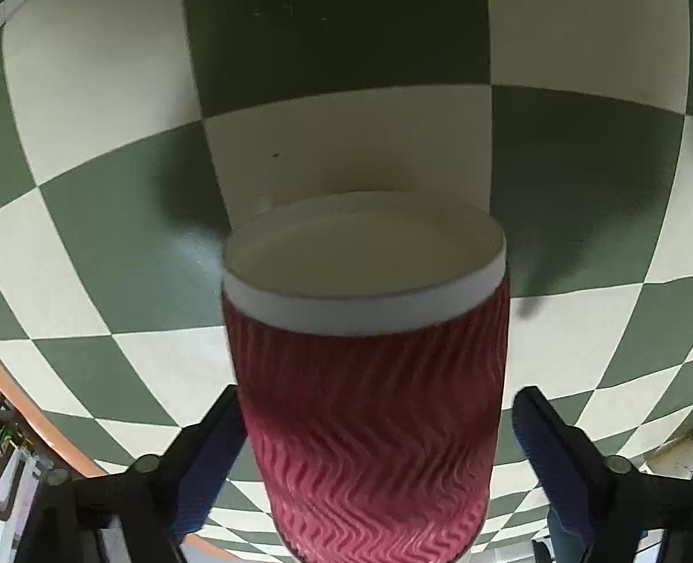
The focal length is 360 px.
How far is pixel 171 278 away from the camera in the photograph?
118 millimetres

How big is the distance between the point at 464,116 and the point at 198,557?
10.330 feet

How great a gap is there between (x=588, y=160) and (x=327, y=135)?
2.99 inches

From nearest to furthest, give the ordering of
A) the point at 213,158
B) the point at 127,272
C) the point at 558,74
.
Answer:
the point at 558,74 < the point at 213,158 < the point at 127,272

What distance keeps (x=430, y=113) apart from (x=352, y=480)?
8.9 centimetres

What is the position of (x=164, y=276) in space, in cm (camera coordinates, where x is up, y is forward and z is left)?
(0.2, 11.7, 6.6)

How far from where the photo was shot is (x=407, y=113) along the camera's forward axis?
8.2 centimetres

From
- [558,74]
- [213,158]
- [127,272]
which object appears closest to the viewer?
[558,74]

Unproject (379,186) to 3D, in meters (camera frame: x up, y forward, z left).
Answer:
(0.026, 0.095, -0.009)

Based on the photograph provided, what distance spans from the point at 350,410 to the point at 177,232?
8.0 cm

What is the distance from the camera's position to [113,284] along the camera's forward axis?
121 millimetres

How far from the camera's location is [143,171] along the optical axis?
0.306 feet

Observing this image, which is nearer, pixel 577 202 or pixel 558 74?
pixel 558 74

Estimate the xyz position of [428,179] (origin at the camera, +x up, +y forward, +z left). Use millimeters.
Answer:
(28, 93, -22)

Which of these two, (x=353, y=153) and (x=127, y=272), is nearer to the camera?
(x=353, y=153)

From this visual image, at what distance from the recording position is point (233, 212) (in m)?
0.101

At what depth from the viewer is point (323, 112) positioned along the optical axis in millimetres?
83

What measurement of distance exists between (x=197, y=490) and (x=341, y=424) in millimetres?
48

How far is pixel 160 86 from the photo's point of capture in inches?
3.05

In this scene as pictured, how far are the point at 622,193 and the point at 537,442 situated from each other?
8.6 centimetres

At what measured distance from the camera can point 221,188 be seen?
0.318ft

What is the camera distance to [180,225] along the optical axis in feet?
0.344

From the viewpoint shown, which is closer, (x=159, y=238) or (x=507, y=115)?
(x=507, y=115)
